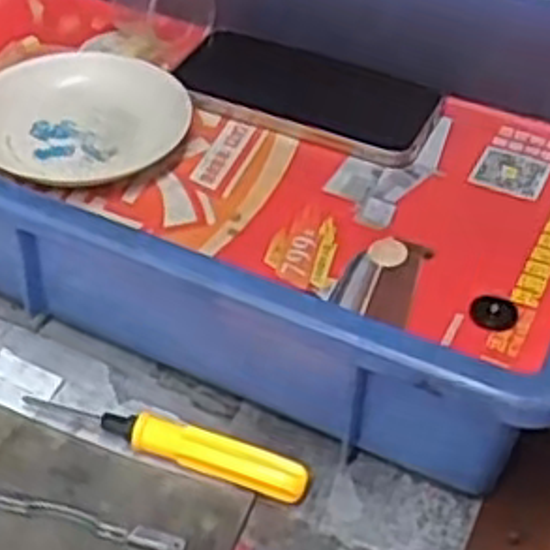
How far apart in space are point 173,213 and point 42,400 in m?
0.135

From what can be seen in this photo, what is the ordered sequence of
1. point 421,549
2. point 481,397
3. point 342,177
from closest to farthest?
point 481,397
point 421,549
point 342,177

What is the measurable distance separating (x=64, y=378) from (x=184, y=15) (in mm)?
275

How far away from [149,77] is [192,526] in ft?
0.903

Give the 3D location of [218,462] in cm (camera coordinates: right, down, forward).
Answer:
(-2.2, 7.1, 40.1)

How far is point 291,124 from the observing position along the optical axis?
0.562 meters

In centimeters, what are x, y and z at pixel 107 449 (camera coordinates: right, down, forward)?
(-6.6, 6.8, 41.1)

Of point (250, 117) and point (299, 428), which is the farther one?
point (250, 117)

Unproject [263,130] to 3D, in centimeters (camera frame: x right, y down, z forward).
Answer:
(-0.6, -7.8, 57.0)

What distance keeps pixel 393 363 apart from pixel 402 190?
0.198 m

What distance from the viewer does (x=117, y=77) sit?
0.576 m

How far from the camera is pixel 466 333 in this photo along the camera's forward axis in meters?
0.470

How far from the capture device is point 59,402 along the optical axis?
0.433 meters

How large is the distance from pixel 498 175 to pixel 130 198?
189 mm

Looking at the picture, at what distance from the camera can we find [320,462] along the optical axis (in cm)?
41.9

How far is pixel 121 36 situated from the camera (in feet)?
2.042

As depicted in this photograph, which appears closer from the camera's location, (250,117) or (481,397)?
(481,397)

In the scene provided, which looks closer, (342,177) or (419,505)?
(419,505)

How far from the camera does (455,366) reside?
1.163 feet

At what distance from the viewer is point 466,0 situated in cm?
56.3

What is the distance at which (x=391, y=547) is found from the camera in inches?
15.47

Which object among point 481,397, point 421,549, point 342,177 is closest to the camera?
point 481,397

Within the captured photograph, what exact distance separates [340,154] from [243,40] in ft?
0.360
